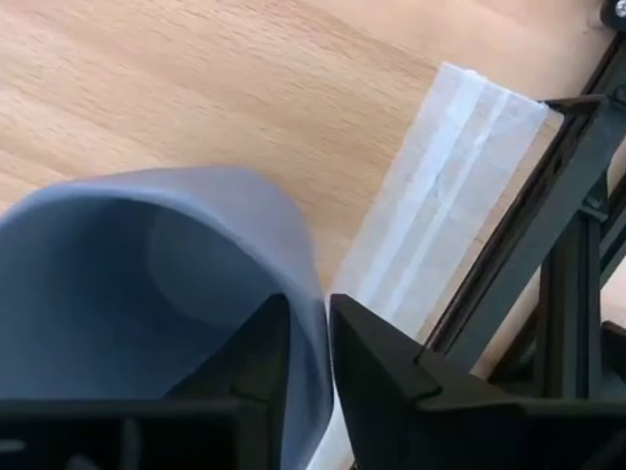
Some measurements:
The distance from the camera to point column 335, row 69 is 15.3 centimetres.
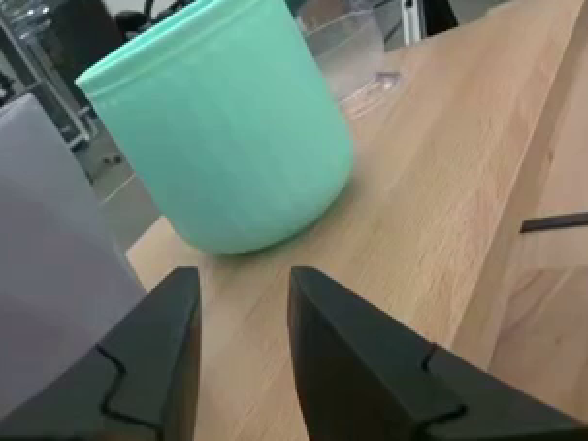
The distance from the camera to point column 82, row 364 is 6.8 centimetres.
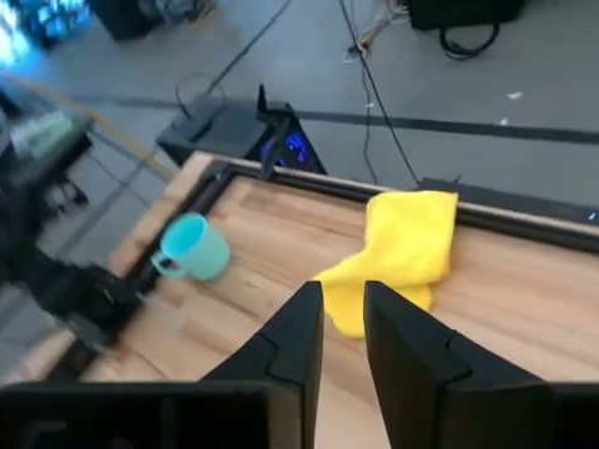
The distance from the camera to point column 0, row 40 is 443.5 centimetres.
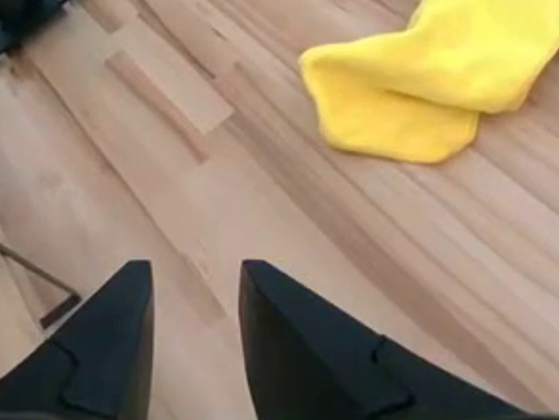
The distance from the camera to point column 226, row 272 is 56.8 centimetres.
